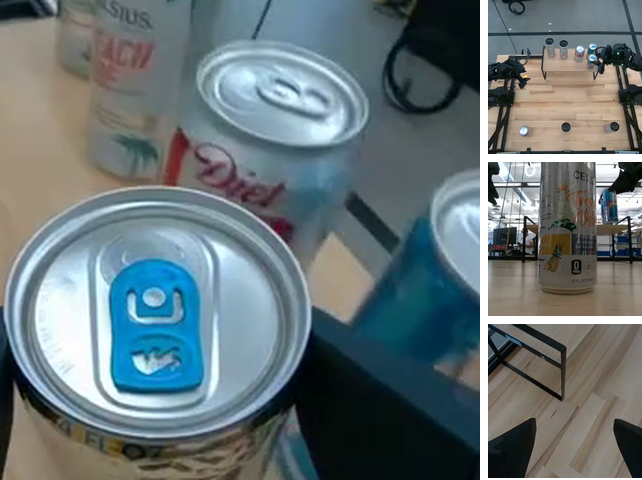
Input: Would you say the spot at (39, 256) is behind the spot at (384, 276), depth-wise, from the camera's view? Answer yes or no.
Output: no
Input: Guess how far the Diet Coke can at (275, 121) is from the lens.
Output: 0.191 m
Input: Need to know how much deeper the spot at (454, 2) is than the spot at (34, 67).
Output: 1.918 m
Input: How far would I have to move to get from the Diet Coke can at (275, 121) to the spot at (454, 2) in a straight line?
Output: 2.362 m
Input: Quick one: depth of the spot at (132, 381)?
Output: 0.089 m
